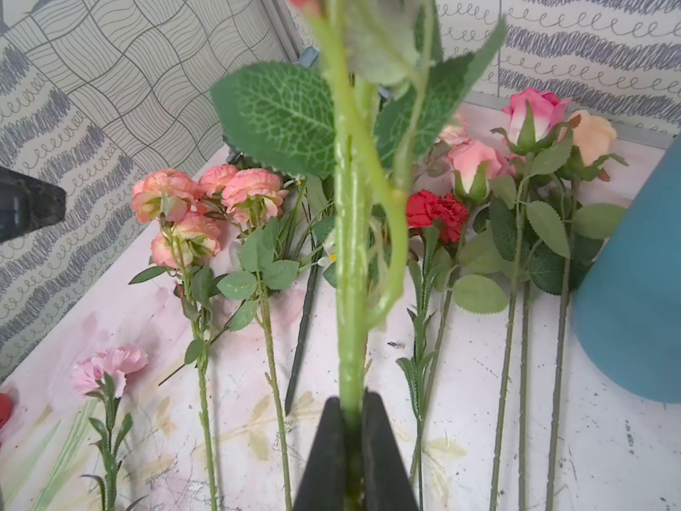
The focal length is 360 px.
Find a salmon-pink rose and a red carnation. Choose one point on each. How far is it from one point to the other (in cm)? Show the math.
Salmon-pink rose: at (165, 194), depth ≈ 41.3 cm
Red carnation: at (428, 208), depth ≈ 33.0 cm
Gap in the image plane ≈ 28.1 cm
Depth gap = 41.3 − 33.0 = 8.3 cm
Straight-line distance = √(gap in the image plane² + depth gap²) = √(28.1² + 8.3²) = 29.3 cm
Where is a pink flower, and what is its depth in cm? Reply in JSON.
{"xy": [119, 361], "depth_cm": 37.6}
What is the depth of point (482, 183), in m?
0.358
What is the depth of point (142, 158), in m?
0.558
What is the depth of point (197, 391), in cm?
37.3
